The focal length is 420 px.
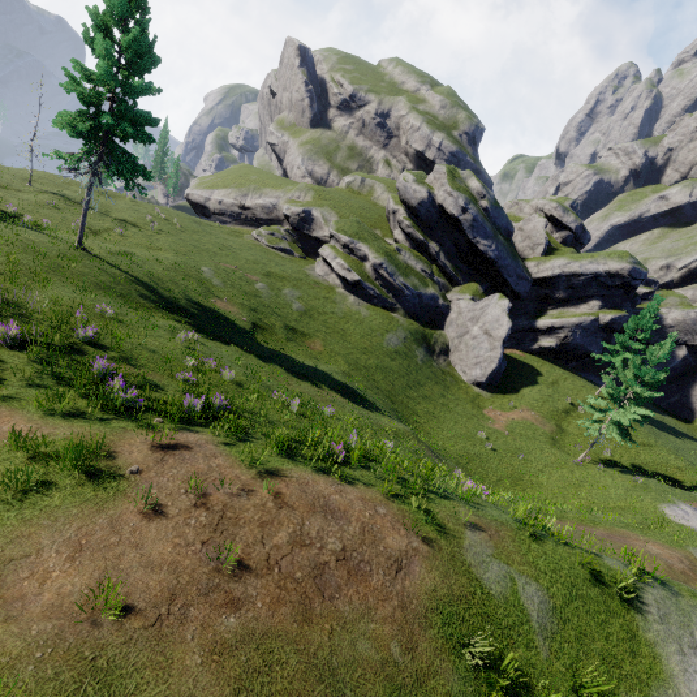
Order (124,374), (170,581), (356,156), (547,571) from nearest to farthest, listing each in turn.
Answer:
(170,581)
(547,571)
(124,374)
(356,156)

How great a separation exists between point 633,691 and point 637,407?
23954mm

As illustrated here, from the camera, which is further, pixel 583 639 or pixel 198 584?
pixel 583 639

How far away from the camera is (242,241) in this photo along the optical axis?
45.5m

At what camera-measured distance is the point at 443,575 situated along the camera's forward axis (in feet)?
30.3

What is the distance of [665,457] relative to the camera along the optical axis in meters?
34.3

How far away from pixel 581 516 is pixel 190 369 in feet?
66.2

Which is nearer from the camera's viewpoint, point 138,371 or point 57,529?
point 57,529

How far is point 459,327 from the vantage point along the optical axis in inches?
1722

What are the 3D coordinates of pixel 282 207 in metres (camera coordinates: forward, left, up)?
(52.37, 8.22, 17.31)

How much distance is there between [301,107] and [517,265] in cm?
4651

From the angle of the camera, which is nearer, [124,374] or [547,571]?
[547,571]

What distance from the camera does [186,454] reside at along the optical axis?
9950 mm

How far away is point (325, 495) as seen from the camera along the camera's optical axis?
1001cm

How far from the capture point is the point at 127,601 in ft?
19.7

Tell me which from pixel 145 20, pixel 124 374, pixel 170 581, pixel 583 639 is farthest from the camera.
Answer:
pixel 145 20

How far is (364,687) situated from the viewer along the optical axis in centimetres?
683

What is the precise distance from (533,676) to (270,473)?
7.10 metres

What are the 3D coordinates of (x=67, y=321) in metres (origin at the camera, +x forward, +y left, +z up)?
(15.50, 10.45, 0.99)

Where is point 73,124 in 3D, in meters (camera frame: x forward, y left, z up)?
(21.07, 13.60, 11.04)

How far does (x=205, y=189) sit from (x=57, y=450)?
52.9 meters

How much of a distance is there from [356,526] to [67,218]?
33.8 m

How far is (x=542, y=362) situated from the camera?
1790 inches
